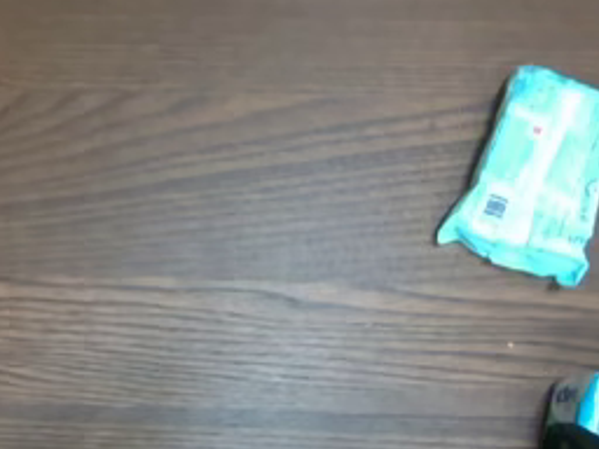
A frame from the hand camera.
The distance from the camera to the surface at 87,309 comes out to 42.8 cm.
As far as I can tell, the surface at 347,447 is 43.2 cm from the camera.
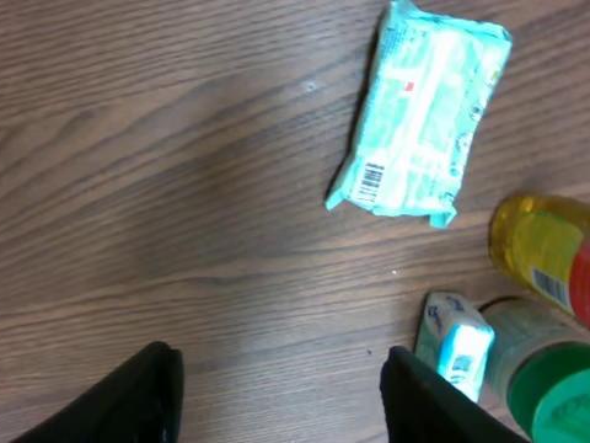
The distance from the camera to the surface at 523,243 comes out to 24.6 cm.
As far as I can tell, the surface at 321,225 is 27.4 cm from the camera.
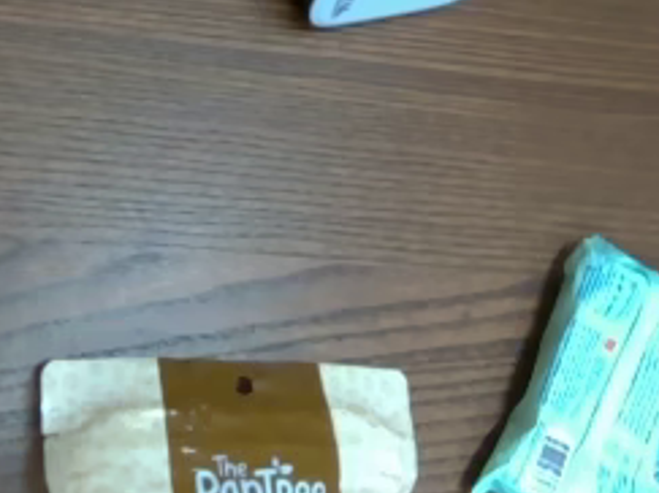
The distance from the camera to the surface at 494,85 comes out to 43.0 cm.
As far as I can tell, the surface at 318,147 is 38.7 cm from the camera.
